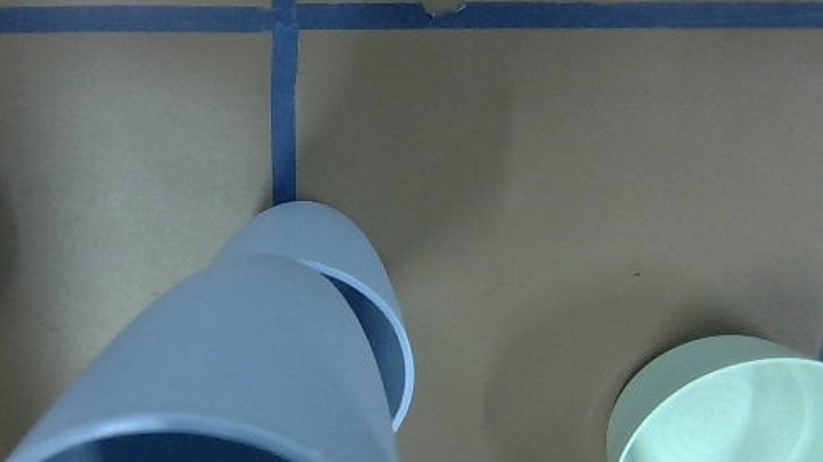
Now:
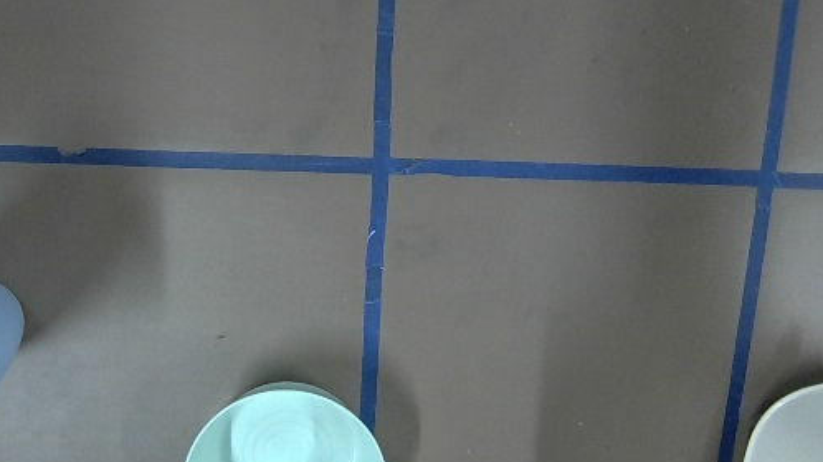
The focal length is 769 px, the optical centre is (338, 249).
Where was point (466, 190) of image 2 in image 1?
out of view
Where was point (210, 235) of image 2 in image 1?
[636, 128]
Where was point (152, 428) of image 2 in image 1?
[527, 395]
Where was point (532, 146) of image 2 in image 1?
out of view
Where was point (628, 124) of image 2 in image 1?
out of view
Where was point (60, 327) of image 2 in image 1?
[410, 264]
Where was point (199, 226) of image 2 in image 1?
[620, 116]
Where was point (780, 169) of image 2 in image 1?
out of view
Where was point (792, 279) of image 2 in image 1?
out of view
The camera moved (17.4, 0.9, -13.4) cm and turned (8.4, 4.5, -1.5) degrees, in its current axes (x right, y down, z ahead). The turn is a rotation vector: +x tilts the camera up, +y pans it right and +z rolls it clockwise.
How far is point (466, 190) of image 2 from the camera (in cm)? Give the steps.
Same point in image 1: out of view, so can't triangulate
Depth ≈ 46.1 cm
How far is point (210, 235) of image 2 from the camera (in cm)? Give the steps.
Same point in image 1: (636, 128)
Lens distortion: small
Corrected for the turn = (636, 128) rotated by (-8.4, -4.5, 1.5) degrees = (567, 250)
Parallax in x = 567 - 210 = 357 px
Pixels from centre = 567 - 338 = 229 px
Depth = (focal length · move right - pixels from centre · move ahead) / parallax = (769 · 17.4 - 229 · (-13.4)) / 357 = (13380.6 - (-3068.6)) / 357 = 16449.2 / 357 = 46.1 cm
